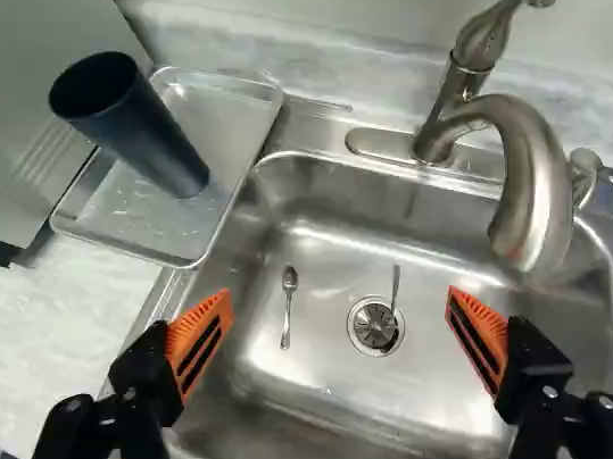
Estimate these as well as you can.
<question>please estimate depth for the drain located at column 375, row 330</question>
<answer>52.0 cm.</answer>
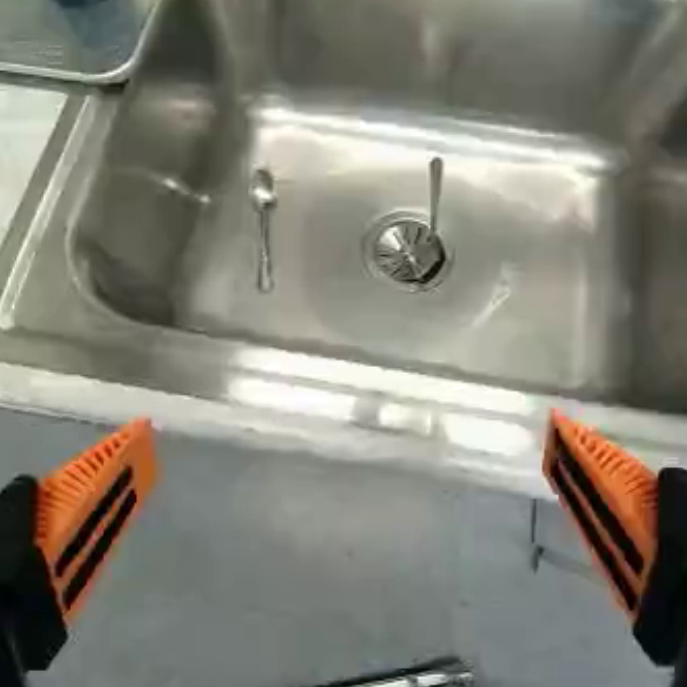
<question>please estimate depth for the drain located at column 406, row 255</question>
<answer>59.2 cm.</answer>
